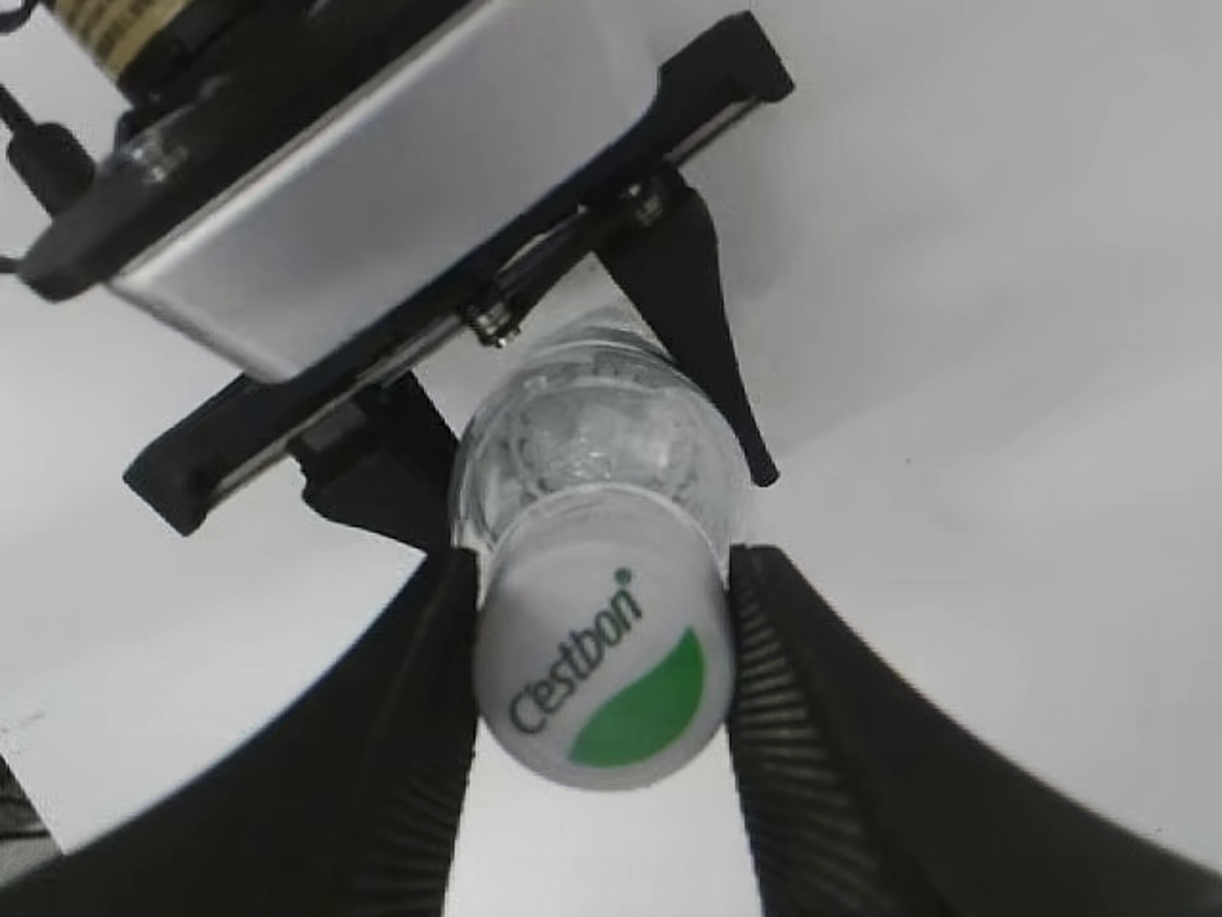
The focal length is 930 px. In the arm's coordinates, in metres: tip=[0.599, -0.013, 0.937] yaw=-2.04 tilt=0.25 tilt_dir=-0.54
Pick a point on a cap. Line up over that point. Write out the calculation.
Cap: pixel (608, 658)
Where the gripper would land: (606, 620)
Gap right in the picture ≈ 0.000 m
Gap up in the picture ≈ 0.002 m
Picture right, in the arm's axes = (cos(yaw), sin(yaw)) = (cos(-2.04), sin(-2.04)) = (-0.452, -0.892)
Picture up, in the arm's axes = (-sin(yaw), cos(yaw)) = (0.892, -0.452)
Move = gap right × picture right + gap up × picture up = 0.000 × (-0.452, -0.892) + 0.002 × (0.892, -0.452) = (0.002, -0.001) m
New position = tip + move = (0.599, -0.013) + (0.002, -0.001) = (0.601, -0.014) m
Distance to move = √(0.002² + (-0.001)²) = 0.002 m
Lined up before the move (within 0.02 m)? 0.002 < 0.02, so yes
